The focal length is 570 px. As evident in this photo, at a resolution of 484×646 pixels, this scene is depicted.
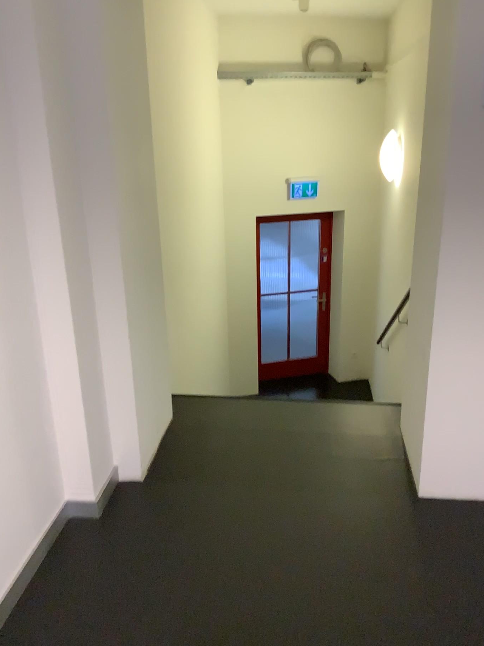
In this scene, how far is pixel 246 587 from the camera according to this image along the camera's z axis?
201 cm

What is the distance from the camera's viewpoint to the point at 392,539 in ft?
7.28

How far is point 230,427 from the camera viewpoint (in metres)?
3.05

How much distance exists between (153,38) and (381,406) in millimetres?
2725

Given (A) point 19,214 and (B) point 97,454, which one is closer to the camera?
(A) point 19,214

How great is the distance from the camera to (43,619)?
189 centimetres

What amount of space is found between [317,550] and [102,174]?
1.68 metres

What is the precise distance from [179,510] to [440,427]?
1138mm

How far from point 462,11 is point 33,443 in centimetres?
211

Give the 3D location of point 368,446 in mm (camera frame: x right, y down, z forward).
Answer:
(629, 612, 2825)

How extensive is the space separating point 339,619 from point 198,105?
337cm

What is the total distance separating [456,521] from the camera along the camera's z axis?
2.31 m

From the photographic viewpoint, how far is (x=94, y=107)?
6.98 ft

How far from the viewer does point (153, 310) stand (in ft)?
8.73

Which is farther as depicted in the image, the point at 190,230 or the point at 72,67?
the point at 190,230

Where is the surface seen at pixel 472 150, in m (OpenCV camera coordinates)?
(0.80, -0.60, 1.95)

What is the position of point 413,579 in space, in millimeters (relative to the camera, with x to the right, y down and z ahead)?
(610, 909, 2029)

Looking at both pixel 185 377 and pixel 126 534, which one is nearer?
pixel 126 534

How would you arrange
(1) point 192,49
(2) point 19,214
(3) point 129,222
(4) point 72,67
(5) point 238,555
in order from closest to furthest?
(2) point 19,214 < (4) point 72,67 < (5) point 238,555 < (3) point 129,222 < (1) point 192,49

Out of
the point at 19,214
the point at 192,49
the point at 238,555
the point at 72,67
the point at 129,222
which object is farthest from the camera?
the point at 192,49

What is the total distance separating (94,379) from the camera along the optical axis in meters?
2.37

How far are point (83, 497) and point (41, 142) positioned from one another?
1391 millimetres

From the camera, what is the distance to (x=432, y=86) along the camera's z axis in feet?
7.29
